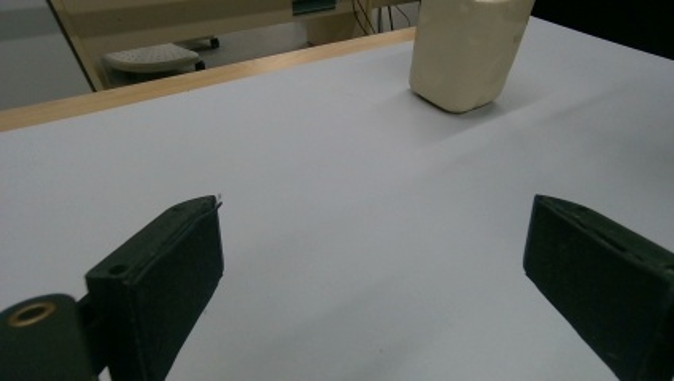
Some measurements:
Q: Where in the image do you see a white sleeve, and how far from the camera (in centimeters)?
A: This image doesn't seem to have a white sleeve in it.
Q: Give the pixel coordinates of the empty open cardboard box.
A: I can't spot any empty open cardboard box.
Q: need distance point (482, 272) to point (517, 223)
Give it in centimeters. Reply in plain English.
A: Close to 5.7 centimetres.
